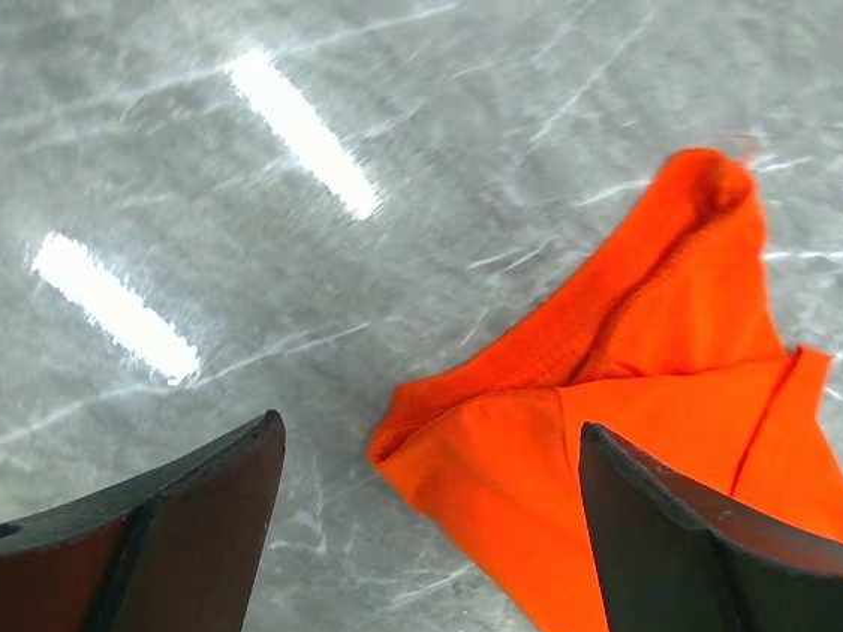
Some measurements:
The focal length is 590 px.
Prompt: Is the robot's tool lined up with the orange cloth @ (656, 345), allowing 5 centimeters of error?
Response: no

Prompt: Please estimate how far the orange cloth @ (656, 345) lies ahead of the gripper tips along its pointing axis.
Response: 3.7 inches

